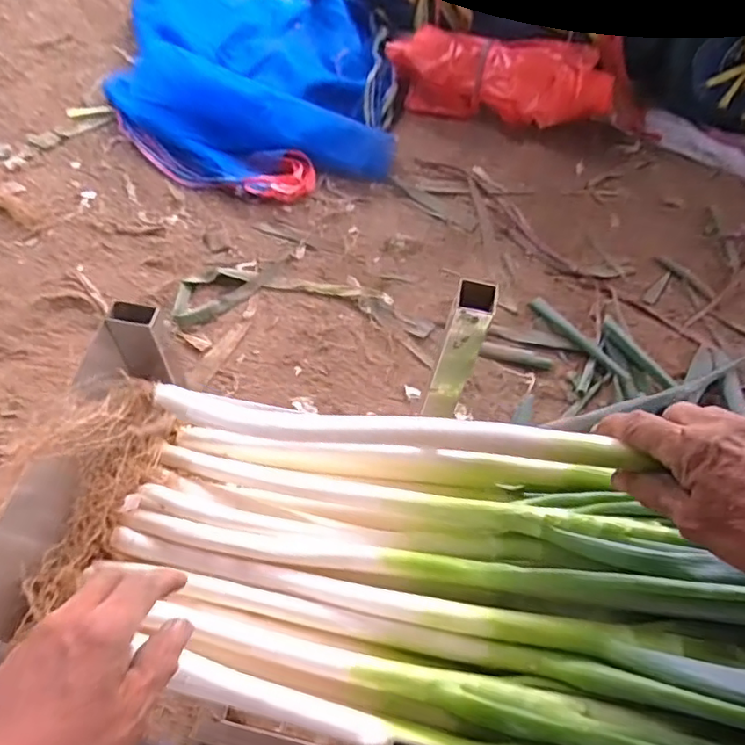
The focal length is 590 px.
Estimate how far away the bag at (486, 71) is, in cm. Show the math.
Endpoints: (388, 59), (614, 84)
Actual size ≈ 40.5 cm
Apparent size = sqrt((614 - 388)^2 + (84 - 59)^2) = 227 px
Depth = focal length * actual size / apparent size = 590 * 40.5 / 227 = 105.3 cm
